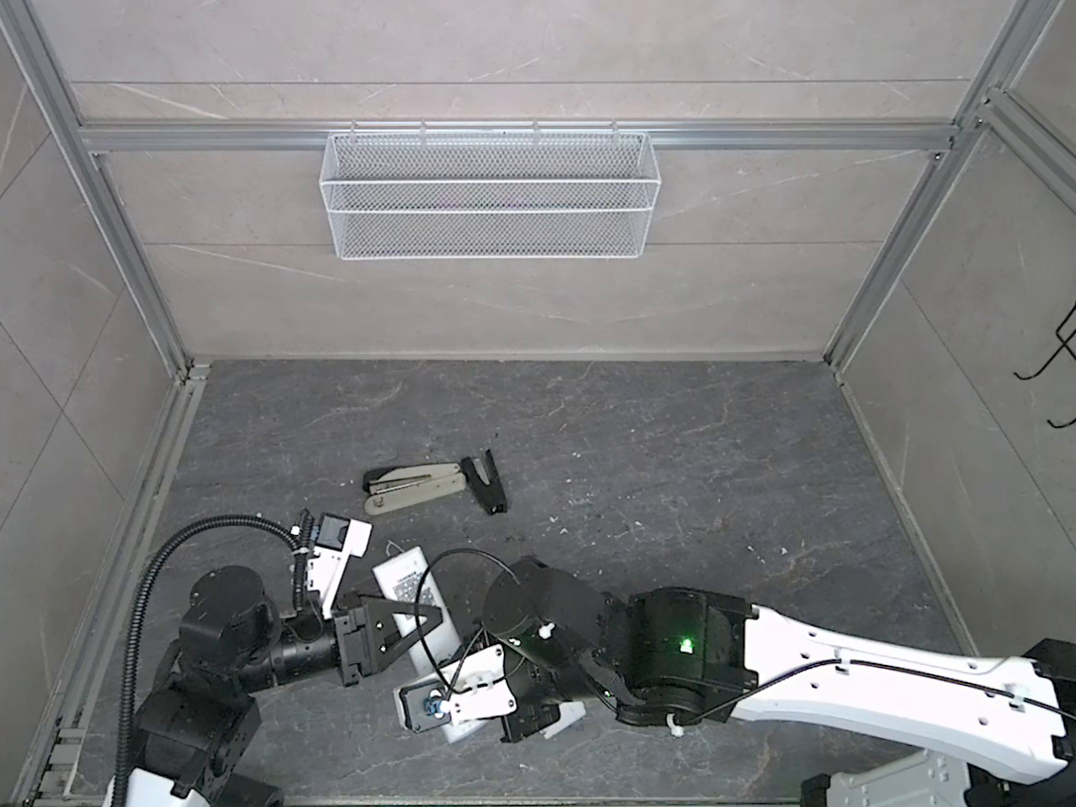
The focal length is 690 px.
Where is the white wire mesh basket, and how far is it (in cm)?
(584, 202), 89.9 cm
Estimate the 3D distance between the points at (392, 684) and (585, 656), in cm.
47.7
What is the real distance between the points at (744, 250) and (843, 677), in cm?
81.6
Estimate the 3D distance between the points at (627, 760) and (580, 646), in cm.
44.4
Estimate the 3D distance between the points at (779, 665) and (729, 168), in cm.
77.5
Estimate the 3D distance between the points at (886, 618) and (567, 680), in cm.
64.0
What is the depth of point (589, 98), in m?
0.910
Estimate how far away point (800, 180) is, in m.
1.003
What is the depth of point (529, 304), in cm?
117.6
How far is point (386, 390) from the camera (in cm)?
119.1
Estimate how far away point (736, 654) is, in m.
0.444
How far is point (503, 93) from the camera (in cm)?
90.0
